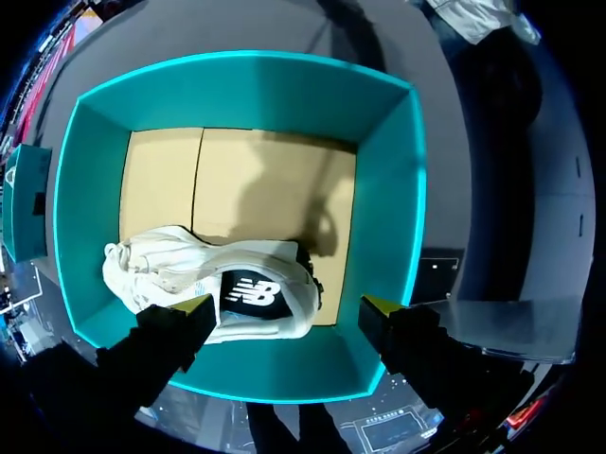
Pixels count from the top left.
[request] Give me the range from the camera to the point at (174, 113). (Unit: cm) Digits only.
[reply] 18.4
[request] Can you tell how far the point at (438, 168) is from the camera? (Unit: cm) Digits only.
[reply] 28.2
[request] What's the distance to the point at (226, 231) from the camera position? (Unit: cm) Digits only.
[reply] 25.0
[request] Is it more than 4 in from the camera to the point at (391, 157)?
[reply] yes
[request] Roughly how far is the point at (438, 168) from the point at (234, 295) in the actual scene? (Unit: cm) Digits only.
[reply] 37.9
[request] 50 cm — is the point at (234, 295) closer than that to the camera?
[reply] yes
